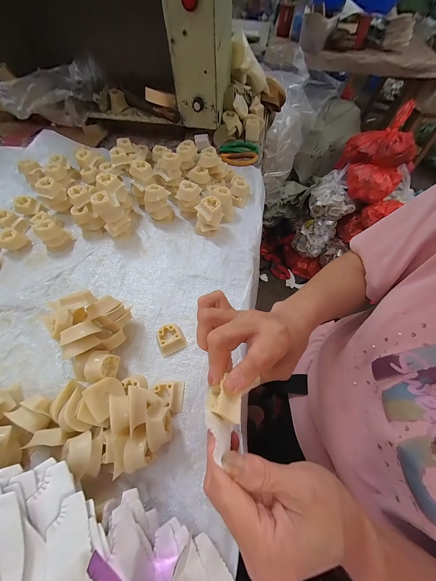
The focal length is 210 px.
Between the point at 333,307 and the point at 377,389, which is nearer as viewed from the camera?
the point at 377,389

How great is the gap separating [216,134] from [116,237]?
0.404m

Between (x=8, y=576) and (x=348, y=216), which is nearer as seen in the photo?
(x=8, y=576)

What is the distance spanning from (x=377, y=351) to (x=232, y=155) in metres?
0.564

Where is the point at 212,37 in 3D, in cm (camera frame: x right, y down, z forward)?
(-1.0, -49.3, 44.0)

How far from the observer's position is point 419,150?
153.4 cm

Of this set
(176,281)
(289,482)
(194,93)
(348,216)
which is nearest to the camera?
(289,482)

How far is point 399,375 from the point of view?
0.637ft

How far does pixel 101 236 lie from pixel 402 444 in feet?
1.723

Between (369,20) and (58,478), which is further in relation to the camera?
(369,20)

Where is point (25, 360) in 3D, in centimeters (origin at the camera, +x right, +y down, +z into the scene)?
(-27.5, 10.2, 30.3)

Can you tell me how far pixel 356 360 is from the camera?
23.9 cm

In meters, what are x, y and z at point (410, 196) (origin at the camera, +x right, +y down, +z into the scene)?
(0.930, -0.447, 1.030)

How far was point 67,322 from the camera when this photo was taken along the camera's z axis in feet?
0.885

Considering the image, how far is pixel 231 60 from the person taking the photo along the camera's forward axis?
0.595m

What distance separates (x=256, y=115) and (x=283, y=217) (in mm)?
702

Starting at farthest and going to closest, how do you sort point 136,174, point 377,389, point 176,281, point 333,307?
point 136,174, point 176,281, point 333,307, point 377,389

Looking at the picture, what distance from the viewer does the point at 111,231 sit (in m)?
0.408

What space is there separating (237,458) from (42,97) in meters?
0.828

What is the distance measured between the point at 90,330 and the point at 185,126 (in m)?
0.584

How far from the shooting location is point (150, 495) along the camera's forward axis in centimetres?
22.1

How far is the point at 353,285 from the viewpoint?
0.900 feet

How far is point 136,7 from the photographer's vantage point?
0.474 meters
